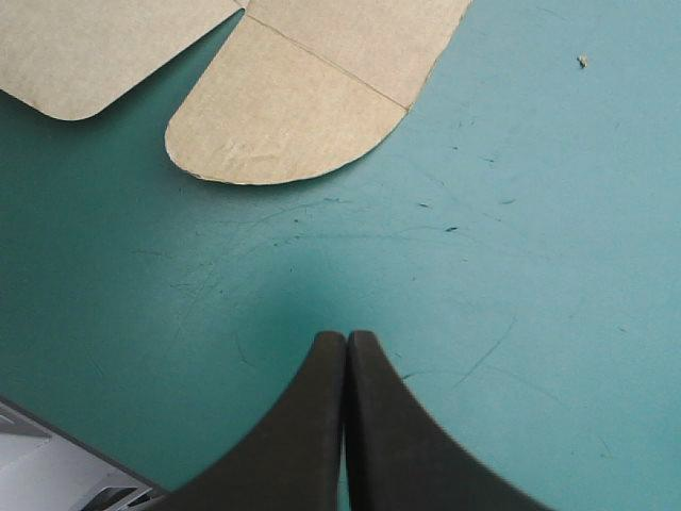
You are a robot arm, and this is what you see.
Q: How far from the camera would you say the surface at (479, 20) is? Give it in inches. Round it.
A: 11
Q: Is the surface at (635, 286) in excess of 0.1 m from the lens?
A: yes
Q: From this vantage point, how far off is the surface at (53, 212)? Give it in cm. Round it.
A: 26
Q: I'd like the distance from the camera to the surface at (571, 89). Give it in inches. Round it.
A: 11
